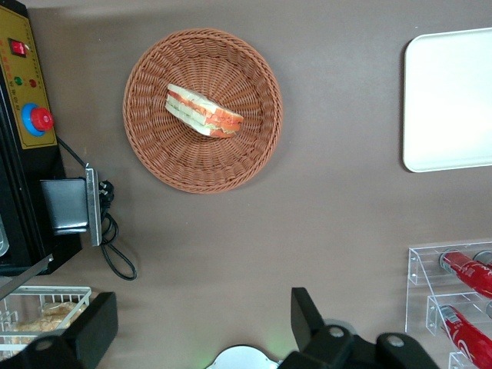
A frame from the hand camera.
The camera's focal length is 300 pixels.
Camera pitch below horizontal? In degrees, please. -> around 78 degrees
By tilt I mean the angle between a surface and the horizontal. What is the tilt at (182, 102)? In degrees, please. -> around 47 degrees
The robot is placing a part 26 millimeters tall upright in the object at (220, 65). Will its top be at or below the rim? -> yep
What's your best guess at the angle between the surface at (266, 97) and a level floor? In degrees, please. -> around 58 degrees
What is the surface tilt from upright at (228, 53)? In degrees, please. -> around 32 degrees
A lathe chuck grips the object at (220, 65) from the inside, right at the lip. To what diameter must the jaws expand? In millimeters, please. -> around 275 millimeters
